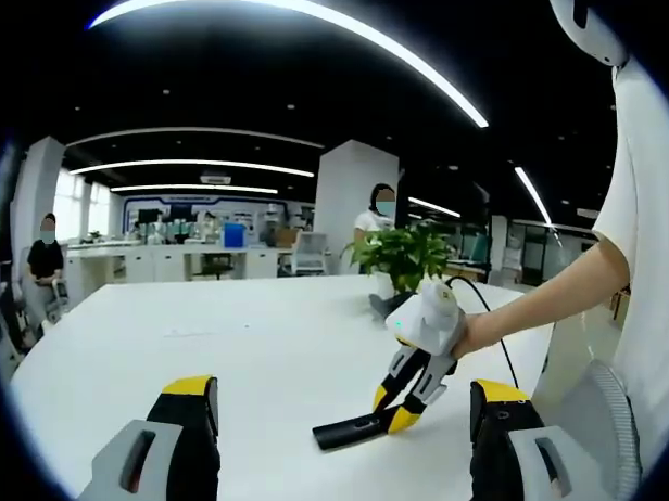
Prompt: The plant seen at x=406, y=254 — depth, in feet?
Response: About 2.3 ft

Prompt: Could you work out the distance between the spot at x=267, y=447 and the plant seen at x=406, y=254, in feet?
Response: About 2.1 ft

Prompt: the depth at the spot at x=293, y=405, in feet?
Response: About 0.9 ft

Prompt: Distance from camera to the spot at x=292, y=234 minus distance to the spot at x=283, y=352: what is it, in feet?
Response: About 9.0 ft

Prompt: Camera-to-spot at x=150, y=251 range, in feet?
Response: About 6.5 ft

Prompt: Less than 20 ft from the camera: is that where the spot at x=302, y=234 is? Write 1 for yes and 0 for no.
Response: 1

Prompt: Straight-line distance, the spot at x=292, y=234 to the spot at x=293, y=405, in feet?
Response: About 9.8 ft

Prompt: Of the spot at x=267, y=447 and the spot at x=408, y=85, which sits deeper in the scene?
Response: The spot at x=408, y=85

